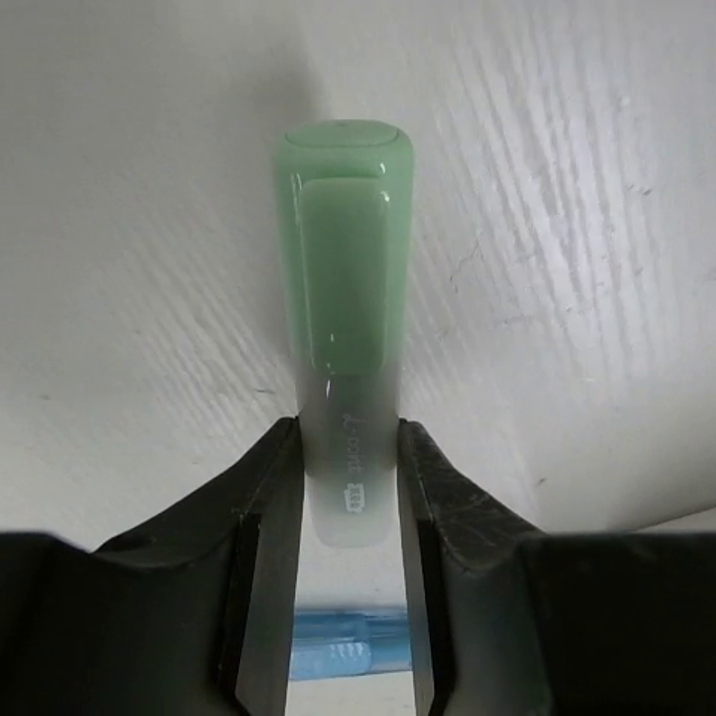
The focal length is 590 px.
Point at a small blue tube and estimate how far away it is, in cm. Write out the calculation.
Pixel: (336, 645)
Endpoints: (349, 612), (350, 675)
Size in pixels = √((350 − 349)² + (675 − 612)²) = 63 px
Actual size ≈ 2.4 cm
Depth = focal length × actual size ÷ size in pixels = 590 × 2.4 ÷ 63 = 22.5 cm
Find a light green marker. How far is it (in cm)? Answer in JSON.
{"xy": [343, 172], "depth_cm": 9.0}
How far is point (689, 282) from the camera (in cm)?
15.9
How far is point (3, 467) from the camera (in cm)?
16.8
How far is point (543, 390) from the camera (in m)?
0.173
